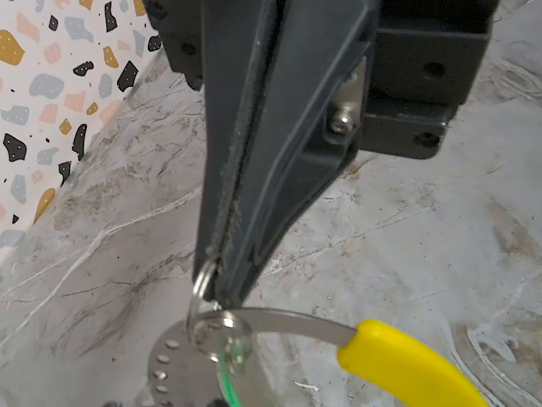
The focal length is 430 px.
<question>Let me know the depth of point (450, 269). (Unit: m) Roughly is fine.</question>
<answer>0.40</answer>
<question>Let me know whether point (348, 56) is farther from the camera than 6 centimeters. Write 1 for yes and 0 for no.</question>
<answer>1</answer>
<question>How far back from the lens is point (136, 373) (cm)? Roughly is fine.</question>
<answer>39</answer>
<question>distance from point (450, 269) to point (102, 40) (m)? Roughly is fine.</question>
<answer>0.57</answer>
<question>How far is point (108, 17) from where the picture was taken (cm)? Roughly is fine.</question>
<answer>67</answer>
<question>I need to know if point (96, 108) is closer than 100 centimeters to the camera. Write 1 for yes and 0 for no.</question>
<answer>1</answer>
